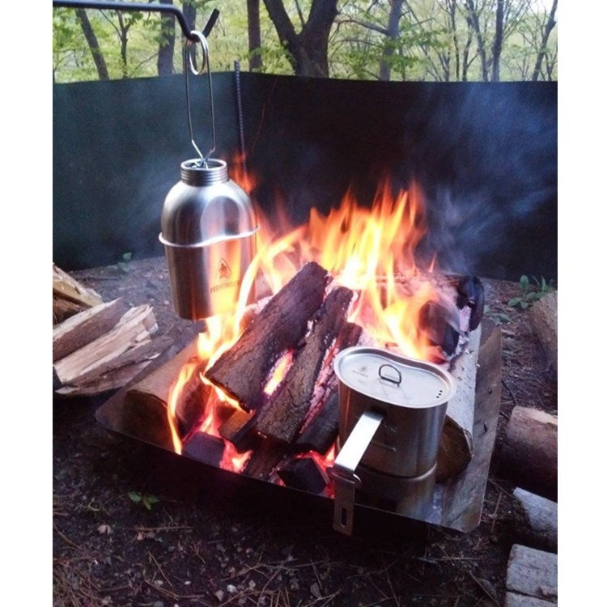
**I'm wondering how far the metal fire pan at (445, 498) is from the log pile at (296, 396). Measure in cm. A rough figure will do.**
22

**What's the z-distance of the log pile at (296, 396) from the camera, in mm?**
1031

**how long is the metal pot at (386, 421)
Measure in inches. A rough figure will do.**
8

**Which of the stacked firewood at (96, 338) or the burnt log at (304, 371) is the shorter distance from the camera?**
burnt log

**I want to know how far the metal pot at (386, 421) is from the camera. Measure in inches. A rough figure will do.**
34

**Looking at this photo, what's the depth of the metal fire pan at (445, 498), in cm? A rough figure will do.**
99

